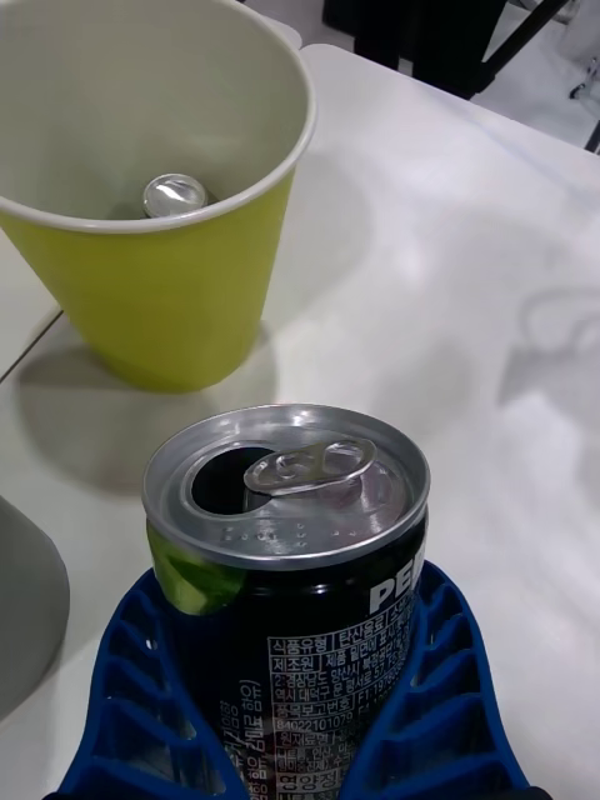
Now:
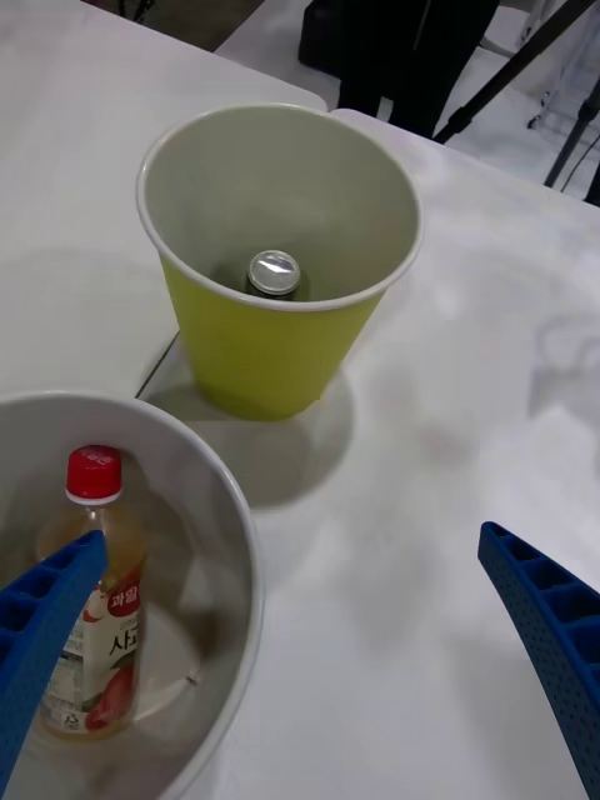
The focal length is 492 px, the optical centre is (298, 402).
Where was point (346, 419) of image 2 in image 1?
[268, 395]
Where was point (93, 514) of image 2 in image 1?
out of view
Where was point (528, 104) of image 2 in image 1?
[572, 71]
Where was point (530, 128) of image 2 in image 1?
[572, 97]
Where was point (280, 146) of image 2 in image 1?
[164, 39]
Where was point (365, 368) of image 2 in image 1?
[301, 336]
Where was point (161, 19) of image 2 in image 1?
out of view
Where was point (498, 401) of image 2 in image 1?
[460, 385]
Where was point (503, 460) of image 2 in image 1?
[457, 456]
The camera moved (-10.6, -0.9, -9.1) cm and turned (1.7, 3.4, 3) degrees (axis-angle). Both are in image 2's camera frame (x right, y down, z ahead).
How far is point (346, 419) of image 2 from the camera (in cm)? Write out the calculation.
Same point in image 1: (268, 395)
Lens distortion: small
Corrected for the turn = (268, 395) rotated by (-1.7, -3.4, -3) degrees = (239, 412)
Parallax in x = 239 - 346 = -107 px
Pixels from centre = 239 - 298 = -59 px
Depth = (focal length · move right - pixels from centre · move ahead) / parallax = (492 · (-10.6) - (-59) · (-9.1)) / (-107) = (-5215.2 - 536.9) / (-107) = -5752.1 / (-107) = 53.8 cm
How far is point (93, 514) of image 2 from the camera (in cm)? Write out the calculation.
Same point in image 1: out of view, so can't triangulate
Depth ≈ 29.7 cm
